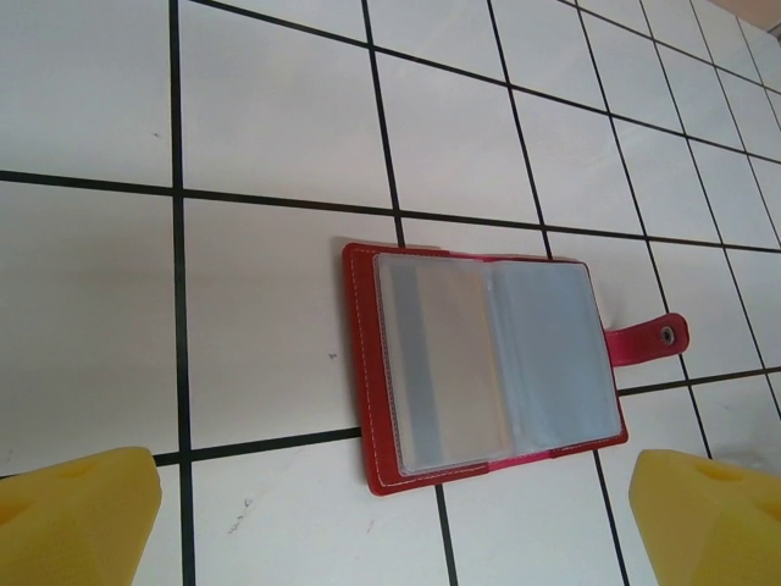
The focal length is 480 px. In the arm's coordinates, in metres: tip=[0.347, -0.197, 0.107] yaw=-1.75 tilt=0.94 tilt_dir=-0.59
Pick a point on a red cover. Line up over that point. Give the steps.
Red cover: at (663, 336)
Spot straight below the gripper: (262, 476)
Gap right in the image ≈ 0.194 m
Gap up in the image ≈ 0.071 m
Image right, in the arm's axes = (cos(yaw), sin(yaw)) = (cos(-1.75), sin(-1.75)) = (-0.178, -0.984)
Image up, in the arm's axes = (-sin(yaw), cos(yaw)) = (0.984, -0.178)
Move = gap right × image right + gap up × image up = 0.194 × (-0.178, -0.984) + 0.071 × (0.984, -0.178) = (0.035, -0.204) m
New position = tip + move = (0.347, -0.197) + (0.035, -0.204) = (0.382, -0.401) m
Length of the move = √(0.035² + (-0.204)²) = 0.207 m
Lined up to begin with (within 0.02 m)? 0.207 ≥ 0.02, so no
